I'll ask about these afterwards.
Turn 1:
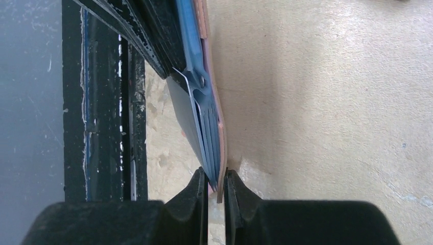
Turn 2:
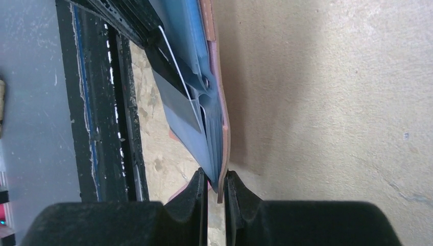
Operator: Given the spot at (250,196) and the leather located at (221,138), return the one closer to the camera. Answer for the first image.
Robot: the spot at (250,196)
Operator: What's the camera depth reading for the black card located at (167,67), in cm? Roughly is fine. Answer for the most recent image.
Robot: 11 centimetres
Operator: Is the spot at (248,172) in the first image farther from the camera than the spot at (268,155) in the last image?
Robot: yep
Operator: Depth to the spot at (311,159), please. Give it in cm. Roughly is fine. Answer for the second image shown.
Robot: 14 centimetres
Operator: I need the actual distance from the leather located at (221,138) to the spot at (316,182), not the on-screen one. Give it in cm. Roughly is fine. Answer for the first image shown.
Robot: 9 centimetres
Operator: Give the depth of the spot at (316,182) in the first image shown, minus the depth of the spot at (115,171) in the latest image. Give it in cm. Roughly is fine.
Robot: -11 centimetres
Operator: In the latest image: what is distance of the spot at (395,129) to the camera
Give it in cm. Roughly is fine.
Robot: 12 centimetres
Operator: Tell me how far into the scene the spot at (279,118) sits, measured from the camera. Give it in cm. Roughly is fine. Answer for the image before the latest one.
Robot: 18 centimetres
